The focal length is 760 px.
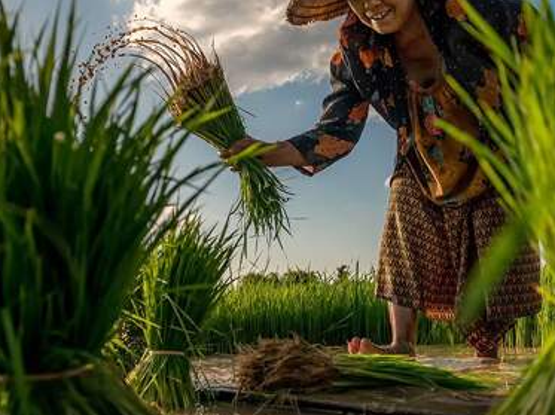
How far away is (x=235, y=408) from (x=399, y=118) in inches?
68.8

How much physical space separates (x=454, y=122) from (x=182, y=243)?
1.56 metres

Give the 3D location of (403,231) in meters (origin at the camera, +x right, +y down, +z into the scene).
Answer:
(0.58, 0.11, 3.53)

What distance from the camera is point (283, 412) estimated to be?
2.01 meters

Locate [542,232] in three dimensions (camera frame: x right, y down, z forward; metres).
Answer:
(0.31, 0.03, 0.90)

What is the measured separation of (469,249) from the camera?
3.41 metres

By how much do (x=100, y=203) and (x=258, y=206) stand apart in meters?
2.83

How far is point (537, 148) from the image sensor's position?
2.90 feet

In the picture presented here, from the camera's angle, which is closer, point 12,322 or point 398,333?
point 12,322

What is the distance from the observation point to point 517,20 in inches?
121

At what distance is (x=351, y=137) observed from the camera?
3.53 meters

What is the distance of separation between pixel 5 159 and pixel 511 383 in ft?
5.93

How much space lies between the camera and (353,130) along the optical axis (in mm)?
3547

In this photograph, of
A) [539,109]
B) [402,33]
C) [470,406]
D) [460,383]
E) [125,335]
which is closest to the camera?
[539,109]

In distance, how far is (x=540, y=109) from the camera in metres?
0.93

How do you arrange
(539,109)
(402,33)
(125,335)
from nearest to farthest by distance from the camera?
(539,109) → (125,335) → (402,33)

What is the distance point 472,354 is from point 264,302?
1.37 metres

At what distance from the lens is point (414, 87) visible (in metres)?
3.31

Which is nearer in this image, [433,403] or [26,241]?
[26,241]

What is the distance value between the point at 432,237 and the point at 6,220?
283 centimetres

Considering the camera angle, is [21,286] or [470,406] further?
[470,406]

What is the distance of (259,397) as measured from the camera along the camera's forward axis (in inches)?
85.3

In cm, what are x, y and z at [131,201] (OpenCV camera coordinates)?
(-19, -1, 101)
